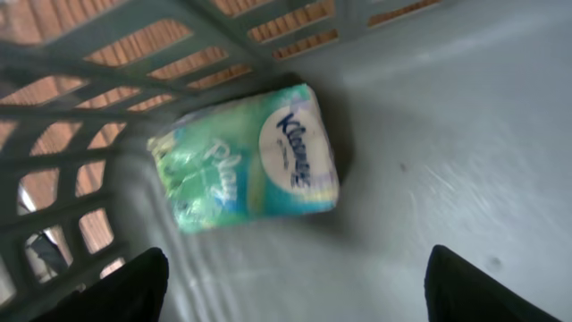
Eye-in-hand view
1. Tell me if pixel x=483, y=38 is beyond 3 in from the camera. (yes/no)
Yes
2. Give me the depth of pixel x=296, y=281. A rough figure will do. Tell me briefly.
That's 6 in.
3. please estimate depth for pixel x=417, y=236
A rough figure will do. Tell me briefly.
About 5 in.
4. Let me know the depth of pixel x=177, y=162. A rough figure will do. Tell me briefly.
It's 5 in away.
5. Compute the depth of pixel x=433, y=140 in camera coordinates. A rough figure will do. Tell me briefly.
It's roughly 5 in from the lens.
